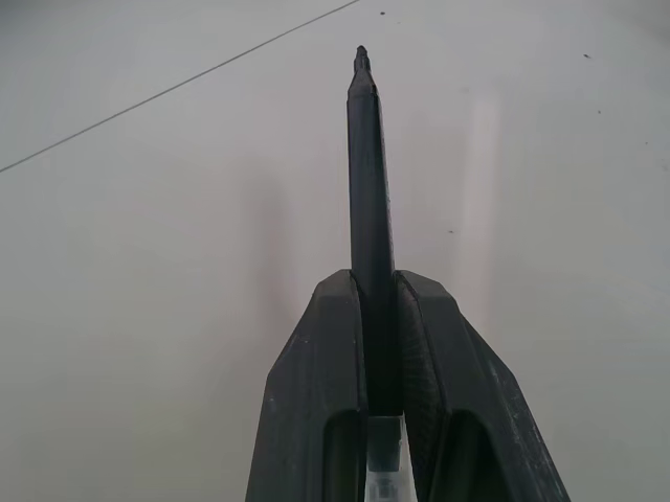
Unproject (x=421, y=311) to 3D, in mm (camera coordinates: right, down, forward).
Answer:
(15, 10, 72)

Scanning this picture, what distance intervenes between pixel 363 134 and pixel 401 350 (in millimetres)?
52

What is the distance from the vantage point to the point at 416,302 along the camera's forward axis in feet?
0.245

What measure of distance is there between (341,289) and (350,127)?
0.148 ft

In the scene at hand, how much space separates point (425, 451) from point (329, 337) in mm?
23

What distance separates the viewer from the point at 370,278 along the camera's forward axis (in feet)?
0.287

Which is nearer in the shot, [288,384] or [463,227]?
[288,384]

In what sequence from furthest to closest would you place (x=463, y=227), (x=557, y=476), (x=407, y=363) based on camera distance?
1. (x=463, y=227)
2. (x=407, y=363)
3. (x=557, y=476)

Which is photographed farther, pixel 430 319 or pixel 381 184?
pixel 381 184

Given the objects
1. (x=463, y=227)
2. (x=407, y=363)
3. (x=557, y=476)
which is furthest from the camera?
(x=463, y=227)

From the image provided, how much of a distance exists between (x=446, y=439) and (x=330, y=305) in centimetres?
2.9

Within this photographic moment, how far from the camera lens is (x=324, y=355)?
0.213 ft

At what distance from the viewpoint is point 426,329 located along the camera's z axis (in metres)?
0.069

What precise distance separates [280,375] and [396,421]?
0.093 ft

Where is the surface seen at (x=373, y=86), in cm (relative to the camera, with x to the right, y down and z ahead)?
(1.0, -4.2, 10.5)

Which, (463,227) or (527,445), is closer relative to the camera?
(527,445)

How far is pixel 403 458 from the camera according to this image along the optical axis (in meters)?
0.081

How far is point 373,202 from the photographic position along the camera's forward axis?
94 millimetres

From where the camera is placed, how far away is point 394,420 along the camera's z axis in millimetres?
79

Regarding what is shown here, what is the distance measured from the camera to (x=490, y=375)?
0.062 meters

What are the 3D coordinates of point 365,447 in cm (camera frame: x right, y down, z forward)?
(0.5, 2.9, 6.2)

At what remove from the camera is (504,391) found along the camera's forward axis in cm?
6.1
